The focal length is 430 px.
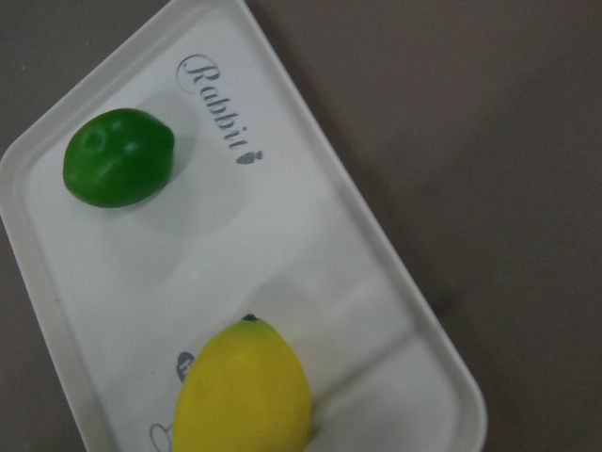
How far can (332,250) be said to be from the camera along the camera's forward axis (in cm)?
23.6

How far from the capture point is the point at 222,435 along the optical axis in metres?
0.181

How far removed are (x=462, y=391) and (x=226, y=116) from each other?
0.651 feet

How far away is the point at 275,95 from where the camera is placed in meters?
0.256

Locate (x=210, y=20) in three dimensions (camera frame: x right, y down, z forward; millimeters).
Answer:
(-58, -129, 275)

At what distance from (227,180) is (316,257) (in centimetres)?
7.3

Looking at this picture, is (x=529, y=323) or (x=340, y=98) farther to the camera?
(x=340, y=98)

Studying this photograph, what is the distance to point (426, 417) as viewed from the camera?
0.214 m

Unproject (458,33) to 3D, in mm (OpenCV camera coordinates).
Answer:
(81, -99, 225)

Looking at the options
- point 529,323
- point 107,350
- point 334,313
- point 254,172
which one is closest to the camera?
point 529,323

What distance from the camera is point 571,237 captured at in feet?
0.657

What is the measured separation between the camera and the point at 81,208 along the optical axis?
29.7cm

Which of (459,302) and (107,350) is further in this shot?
(107,350)

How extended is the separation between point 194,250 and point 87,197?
0.066 metres

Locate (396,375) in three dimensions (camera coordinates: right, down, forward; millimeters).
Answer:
(48, 76, 220)

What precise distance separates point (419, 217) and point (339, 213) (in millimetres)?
42

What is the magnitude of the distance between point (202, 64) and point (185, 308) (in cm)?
15.2

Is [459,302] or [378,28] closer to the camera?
[459,302]

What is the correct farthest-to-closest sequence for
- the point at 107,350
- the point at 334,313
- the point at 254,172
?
the point at 107,350, the point at 254,172, the point at 334,313

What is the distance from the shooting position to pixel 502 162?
21.3cm

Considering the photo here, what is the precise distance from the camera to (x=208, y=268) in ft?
0.855

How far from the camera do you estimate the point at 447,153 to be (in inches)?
8.73

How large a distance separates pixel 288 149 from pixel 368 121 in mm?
48
